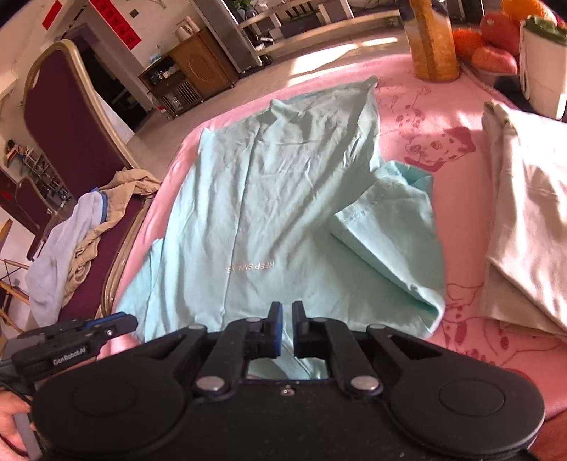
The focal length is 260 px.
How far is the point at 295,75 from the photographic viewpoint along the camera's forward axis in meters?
1.595

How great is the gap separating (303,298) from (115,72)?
4713mm

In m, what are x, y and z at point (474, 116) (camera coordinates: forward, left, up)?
(0.270, -0.261, 0.181)

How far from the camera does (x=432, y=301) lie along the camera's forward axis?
0.571ft

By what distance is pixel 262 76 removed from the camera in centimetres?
189.3

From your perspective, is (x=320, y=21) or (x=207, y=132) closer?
(x=207, y=132)

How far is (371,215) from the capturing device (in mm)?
244

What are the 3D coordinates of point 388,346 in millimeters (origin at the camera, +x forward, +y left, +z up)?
(73, -31, -32)

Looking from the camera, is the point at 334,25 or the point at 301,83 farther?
the point at 334,25

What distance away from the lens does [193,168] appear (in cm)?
48.7

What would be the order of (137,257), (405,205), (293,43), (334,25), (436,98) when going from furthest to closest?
(293,43) → (334,25) → (137,257) → (436,98) → (405,205)

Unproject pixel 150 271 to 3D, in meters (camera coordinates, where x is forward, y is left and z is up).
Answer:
(0.356, 0.209, -0.041)

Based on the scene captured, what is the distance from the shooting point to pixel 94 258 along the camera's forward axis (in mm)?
414

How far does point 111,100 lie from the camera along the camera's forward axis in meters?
2.996

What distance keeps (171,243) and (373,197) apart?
304 millimetres

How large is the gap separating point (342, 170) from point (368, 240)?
0.121 meters

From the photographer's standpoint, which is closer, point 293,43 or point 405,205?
point 405,205

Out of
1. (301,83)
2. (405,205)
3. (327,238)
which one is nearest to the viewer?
(405,205)

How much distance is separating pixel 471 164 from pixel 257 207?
10.92 inches

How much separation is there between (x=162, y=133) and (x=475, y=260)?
283.5cm

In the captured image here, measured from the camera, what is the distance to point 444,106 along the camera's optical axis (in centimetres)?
30.6

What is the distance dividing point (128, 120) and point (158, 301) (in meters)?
4.315

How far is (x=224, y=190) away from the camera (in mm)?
407
